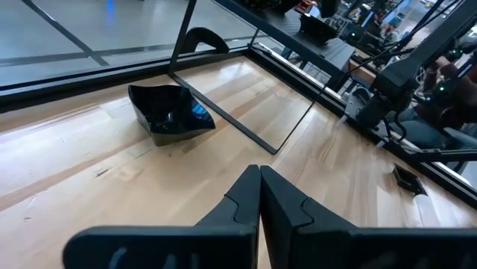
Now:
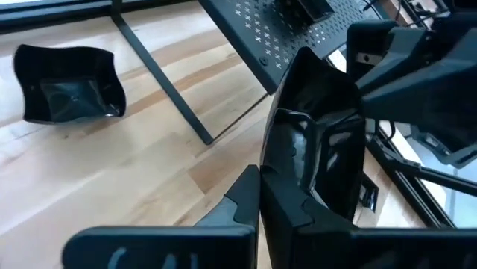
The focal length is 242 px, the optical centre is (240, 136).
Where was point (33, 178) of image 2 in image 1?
[157, 188]
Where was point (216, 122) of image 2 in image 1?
[271, 138]
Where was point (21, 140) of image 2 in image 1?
[138, 159]
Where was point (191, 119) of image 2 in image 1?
[253, 137]
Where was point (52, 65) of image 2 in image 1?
[147, 102]
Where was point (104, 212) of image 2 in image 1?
hidden
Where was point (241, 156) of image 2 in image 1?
[302, 162]
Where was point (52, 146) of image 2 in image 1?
[162, 163]
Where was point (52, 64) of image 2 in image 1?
[147, 101]
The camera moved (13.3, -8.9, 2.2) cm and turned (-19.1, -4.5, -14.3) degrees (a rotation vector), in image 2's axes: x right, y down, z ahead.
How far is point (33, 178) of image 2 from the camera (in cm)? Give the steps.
Match in image 1: (157, 188)
Lens distortion: small
Corrected for the turn = (157, 188) rotated by (19.1, 4.5, 14.3) degrees = (178, 88)
Disparity in x = 178 − 33 = 145 px
Pixels from centre = 178 − 240 = -62 px
Depth = (focal length × move right − pixels from centre × move ahead) ÷ disparity = (242 × 13.3 − (-62) × 2.2) ÷ 145 = (3218.6 − (-136.4)) ÷ 145 = 3355 ÷ 145 = 23.1 cm
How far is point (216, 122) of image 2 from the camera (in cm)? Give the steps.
Match in image 1: (271, 138)
Lens distortion: small
Corrected for the turn = (271, 138) rotated by (19.1, 4.5, 14.3) degrees = (302, 66)
Disparity in x = 302 − 216 = 86 px
Pixels from centre = 302 − 240 = 62 px
Depth = (focal length × move right − pixels from centre × move ahead) ÷ disparity = (242 × 13.3 − 62 × 2.2) ÷ 86 = (3218.6 − 136.4) ÷ 86 = 3082.2 ÷ 86 = 35.8 cm
